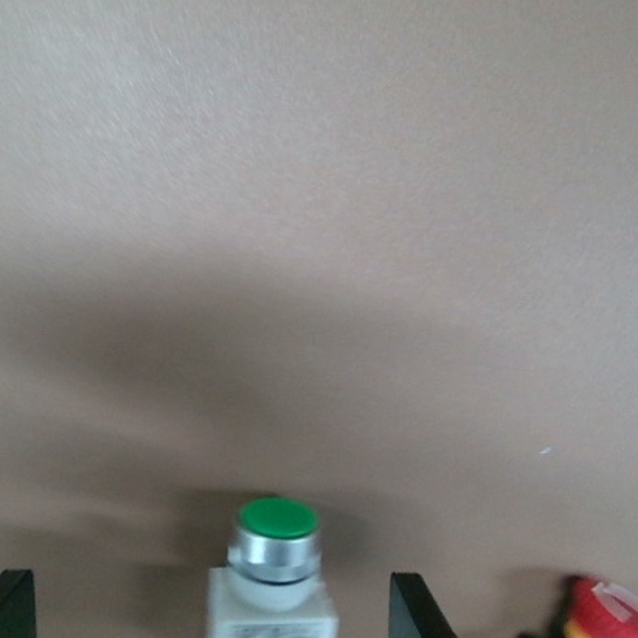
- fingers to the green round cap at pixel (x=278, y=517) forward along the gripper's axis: 3.1 cm
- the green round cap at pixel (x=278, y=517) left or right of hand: right
